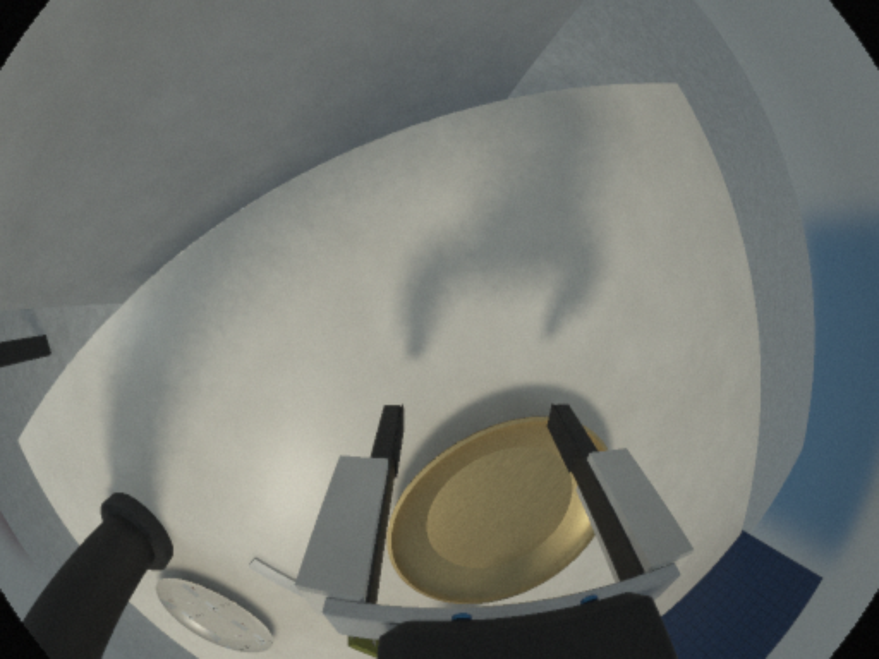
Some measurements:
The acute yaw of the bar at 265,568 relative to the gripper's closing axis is 40 deg.
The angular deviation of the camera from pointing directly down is 12 deg.
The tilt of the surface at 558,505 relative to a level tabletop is 0 deg.
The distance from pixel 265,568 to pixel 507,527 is 9 inches.
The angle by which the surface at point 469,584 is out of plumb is 60 deg.
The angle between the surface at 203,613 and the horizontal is 0 deg.
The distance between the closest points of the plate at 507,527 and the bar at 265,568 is 4 inches.
